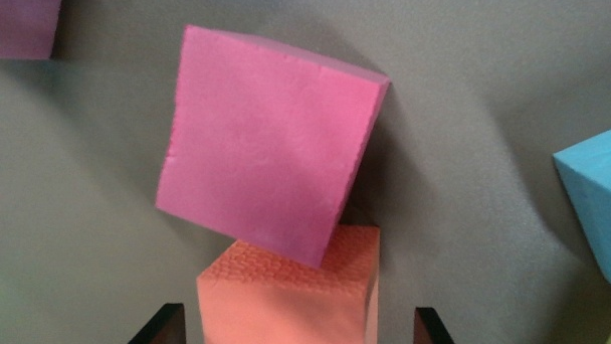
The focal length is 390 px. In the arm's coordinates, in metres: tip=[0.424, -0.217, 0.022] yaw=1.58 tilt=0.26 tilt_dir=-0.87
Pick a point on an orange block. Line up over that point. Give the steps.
Orange block: pixel (291, 331)
Going straight down, the gripper lands at: (300, 326)
Error right in the image ≈ 0.005 m, after correcting for the viewing angle (in raw pixels, the point is left of the landing spot)
Error up in the image ≈ 0.020 m
Image right, in the arm's axes = (cos(yaw), sin(yaw)) = (cos(1.58), sin(1.58)) = (-0.009, 1.000)
Image up, in the arm's axes = (-sin(yaw), cos(yaw)) = (-1.000, -0.009)
Move = error right * image right + error up * image up = 0.005 * (-0.009, 1.000) + 0.020 * (-1.000, -0.009) = (-0.020, 0.005) m
New position = tip + move = (0.424, -0.217) + (-0.020, 0.005) = (0.404, -0.212) m
Distance to move = sqrt((-0.020)^2 + 0.005^2) = 0.021 m
Lined up before moving (within 0.02 m)? 0.021 >= 0.02, so no
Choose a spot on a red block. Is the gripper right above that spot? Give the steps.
Red block: pixel (266, 170)
Going straight down, the gripper lands at: (300, 326)
Error right in the image ≈ 0.001 m
Error up in the image ≈ 0.075 m
Image right, in the arm's axes = (cos(yaw), sin(yaw)) = (cos(1.58), sin(1.58)) = (-0.009, 1.000)
Image up, in the arm's axes = (-sin(yaw), cos(yaw)) = (-1.000, -0.009)
Move = error right * image right + error up * image up = 0.001 * (-0.009, 1.000) + 0.075 * (-1.000, -0.009) = (-0.075, 0.000) m
New position = tip + move = (0.424, -0.217) + (-0.075, 0.000) = (0.349, -0.217) m
Distance to move = sqrt((-0.075)^2 + 0.000^2) = 0.075 m
Lined up (within 0.02 m)? 0.075 >= 0.02, so no
